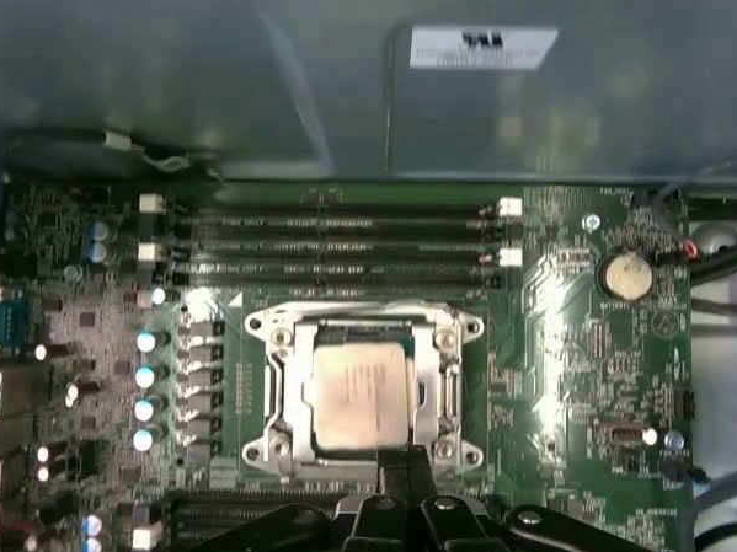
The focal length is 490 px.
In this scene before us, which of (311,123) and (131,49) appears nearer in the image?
(131,49)

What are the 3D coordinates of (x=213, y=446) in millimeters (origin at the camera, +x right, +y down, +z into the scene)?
(-66, 73, 207)

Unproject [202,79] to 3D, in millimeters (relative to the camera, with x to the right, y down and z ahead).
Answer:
(-44, -52, 128)

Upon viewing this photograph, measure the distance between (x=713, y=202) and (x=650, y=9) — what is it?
0.576 ft

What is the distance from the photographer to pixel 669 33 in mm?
99

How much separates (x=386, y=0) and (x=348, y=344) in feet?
0.46

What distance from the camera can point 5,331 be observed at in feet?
0.68

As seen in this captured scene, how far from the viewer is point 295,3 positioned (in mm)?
90

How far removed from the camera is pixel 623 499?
0.21 m

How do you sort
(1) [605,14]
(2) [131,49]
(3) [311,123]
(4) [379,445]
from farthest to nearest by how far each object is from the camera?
(4) [379,445]
(3) [311,123]
(2) [131,49]
(1) [605,14]

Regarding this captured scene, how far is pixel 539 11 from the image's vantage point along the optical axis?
92mm

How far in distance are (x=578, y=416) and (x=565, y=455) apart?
1.8 centimetres

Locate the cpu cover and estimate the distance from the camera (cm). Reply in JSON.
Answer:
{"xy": [305, 392], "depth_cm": 20.4}

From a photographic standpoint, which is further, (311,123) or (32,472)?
(32,472)

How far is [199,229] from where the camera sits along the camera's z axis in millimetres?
213

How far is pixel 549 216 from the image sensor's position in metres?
0.21

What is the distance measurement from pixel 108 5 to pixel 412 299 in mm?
148

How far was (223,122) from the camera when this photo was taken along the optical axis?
0.16 metres

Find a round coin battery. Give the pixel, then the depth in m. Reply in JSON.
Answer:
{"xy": [624, 274], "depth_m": 0.206}
